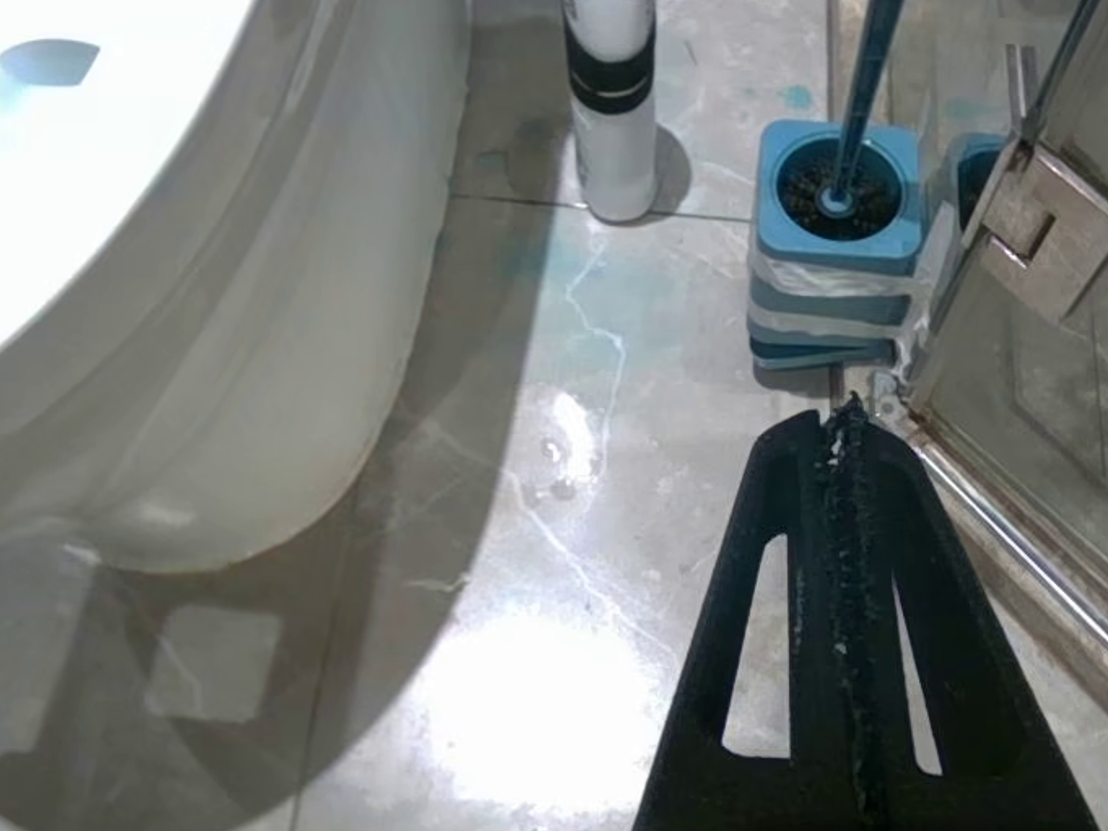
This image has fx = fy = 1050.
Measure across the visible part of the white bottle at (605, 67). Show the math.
Real span ~ 5.4 cm
Edge pixels: (569, 69), (653, 66)
Apparent span = sqrt((653 - 569)**2 + (69 - 66)**2) = 84 px
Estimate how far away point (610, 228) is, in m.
0.82
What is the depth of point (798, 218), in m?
0.64
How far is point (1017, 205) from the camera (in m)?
0.50
